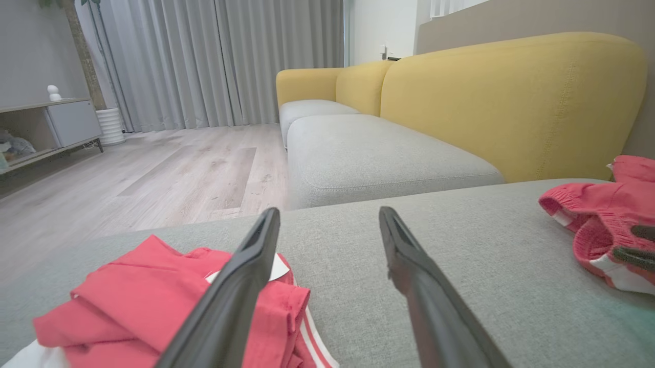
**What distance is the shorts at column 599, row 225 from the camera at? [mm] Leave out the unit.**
245

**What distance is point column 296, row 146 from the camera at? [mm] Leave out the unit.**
939

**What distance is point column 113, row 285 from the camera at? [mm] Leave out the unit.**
196

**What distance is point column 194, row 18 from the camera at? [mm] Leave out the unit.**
2834

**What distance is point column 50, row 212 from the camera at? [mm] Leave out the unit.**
1210

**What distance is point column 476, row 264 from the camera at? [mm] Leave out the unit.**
255

